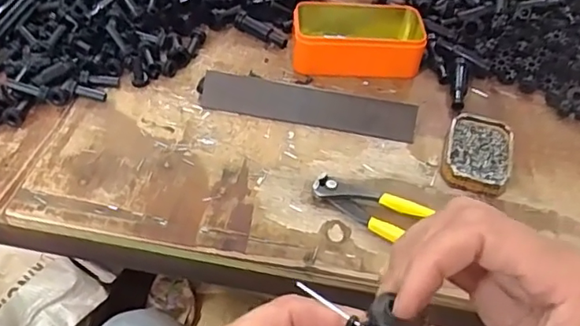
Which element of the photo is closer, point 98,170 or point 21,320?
point 98,170

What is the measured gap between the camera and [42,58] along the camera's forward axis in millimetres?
567

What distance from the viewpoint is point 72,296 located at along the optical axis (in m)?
0.859

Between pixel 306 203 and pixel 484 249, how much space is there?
11.60 inches

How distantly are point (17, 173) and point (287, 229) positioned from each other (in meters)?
0.244

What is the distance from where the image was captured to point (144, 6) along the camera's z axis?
619 millimetres

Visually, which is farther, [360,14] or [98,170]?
[360,14]

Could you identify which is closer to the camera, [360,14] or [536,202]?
[536,202]

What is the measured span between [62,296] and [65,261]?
0.198 ft

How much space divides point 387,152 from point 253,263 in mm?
180

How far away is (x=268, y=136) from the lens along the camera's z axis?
542 mm

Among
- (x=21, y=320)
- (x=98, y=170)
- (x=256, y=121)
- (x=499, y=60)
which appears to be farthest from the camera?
(x=21, y=320)

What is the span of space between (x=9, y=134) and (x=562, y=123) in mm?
553

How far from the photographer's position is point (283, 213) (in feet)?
1.585

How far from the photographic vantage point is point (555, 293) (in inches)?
7.88

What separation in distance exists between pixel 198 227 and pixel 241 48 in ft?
0.828

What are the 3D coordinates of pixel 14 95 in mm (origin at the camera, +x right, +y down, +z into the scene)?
(-270, -66, 540)

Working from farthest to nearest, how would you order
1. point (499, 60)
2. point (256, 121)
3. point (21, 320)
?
point (21, 320)
point (499, 60)
point (256, 121)

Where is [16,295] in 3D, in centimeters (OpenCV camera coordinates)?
(-42.4, 20.6, 85.5)

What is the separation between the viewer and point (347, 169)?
20.53 inches

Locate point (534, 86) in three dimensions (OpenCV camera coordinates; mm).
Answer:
(269, -85, 606)

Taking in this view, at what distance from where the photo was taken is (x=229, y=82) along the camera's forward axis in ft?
1.856

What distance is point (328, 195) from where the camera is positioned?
0.489 m
